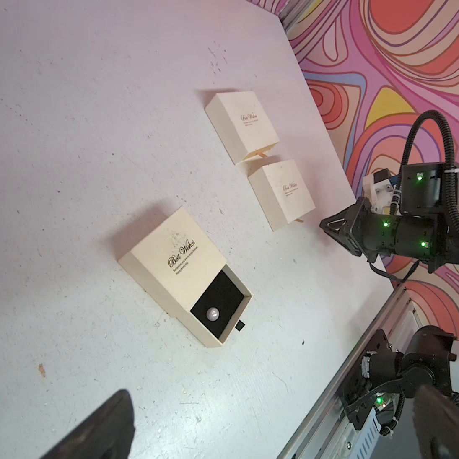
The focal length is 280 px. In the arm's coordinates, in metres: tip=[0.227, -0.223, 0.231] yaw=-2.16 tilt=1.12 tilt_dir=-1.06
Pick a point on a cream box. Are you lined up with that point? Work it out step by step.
Cream box: at (278, 184)
Spot straight below the gripper: (94, 400)
Gap right in the image: about 0.176 m
Gap up in the image: about 0.280 m
Image right, in the arm's axes = (cos(yaw), sin(yaw)) = (cos(-2.16), sin(-2.16)) = (-0.556, -0.831)
Image up, in the arm's axes = (-sin(yaw), cos(yaw)) = (0.831, -0.556)
Move = gap right * image right + gap up * image up = 0.176 * (-0.556, -0.831) + 0.280 * (0.831, -0.556) = (0.135, -0.302) m
Target = tip + move = (0.227, -0.223) + (0.135, -0.302) = (0.362, -0.525) m
Distance to move = sqrt(0.135^2 + (-0.302)^2) = 0.331 m
Lined up (within 0.02 m)? 0.331 >= 0.02, so no
